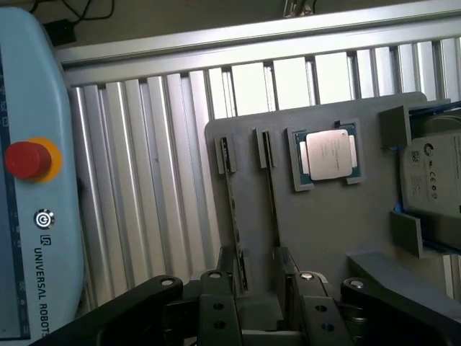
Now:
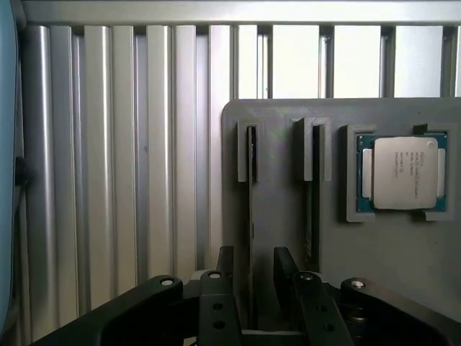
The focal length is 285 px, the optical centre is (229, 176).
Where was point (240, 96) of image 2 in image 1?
[215, 117]
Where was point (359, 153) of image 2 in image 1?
[298, 145]
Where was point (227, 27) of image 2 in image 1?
[201, 71]
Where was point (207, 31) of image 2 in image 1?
[188, 75]
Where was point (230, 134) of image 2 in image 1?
[211, 143]
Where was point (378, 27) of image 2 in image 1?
[303, 58]
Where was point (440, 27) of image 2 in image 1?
[344, 53]
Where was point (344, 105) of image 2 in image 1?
[284, 114]
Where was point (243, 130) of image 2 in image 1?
[218, 140]
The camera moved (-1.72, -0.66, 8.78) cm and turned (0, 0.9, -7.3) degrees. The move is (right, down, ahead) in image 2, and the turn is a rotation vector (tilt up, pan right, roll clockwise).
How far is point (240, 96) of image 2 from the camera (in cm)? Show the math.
In image 1: (215, 117)
Lens distortion: small
With the camera's turn undone = (215, 117) rotated by (0, -0.9, 7.3) degrees = (218, 115)
Disparity in x = 218 - 240 = -22 px
Pixels from centre = 218 - 229 = -11 px
Depth = (focal length * move right - pixels from centre * move ahead) / disparity = (285 * (-1.72) - (-11) * 8.78) / (-22) = (-490.2 - (-96.58)) / (-22) = -393.62 / (-22) = 17.9 cm
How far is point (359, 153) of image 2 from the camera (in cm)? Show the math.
In image 1: (298, 145)
Lens distortion: small
With the camera's turn undone = (298, 145) rotated by (0, -0.9, 7.3) degrees = (297, 154)
Disparity in x = 297 - 359 = -62 px
Pixels from centre = 297 - 229 = 68 px
Depth = (focal length * move right - pixels from centre * move ahead) / disparity = (285 * (-1.72) - 68 * 8.78) / (-62) = (-490.2 - 597.04) / (-62) = -1087.24 / (-62) = 17.5 cm
